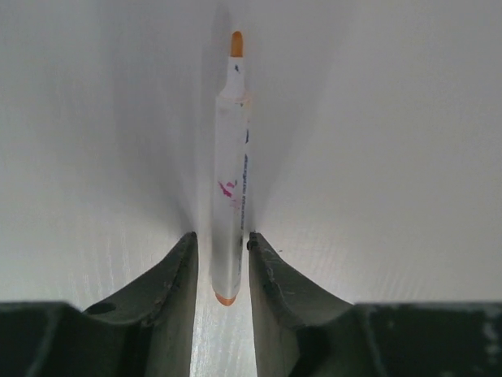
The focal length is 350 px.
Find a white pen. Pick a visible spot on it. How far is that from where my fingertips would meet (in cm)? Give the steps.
Where the fingertips would meet: at (223, 238), depth ≈ 14.9 cm
White pen: at (233, 101), depth ≈ 12.0 cm
Forward = object depth - fingertip depth = 12.0 - 14.9 = -2.9 cm
Right of the fingertips ≈ 0.4 cm
Down from the fingertips ≈ -5.0 cm
Distance = √(forward² + right² + down²) = √((-2.9)² + 0.4² + (-5.0)²) = 5.8 cm
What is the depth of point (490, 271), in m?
0.180
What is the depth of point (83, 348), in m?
0.036
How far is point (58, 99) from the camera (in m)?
0.118
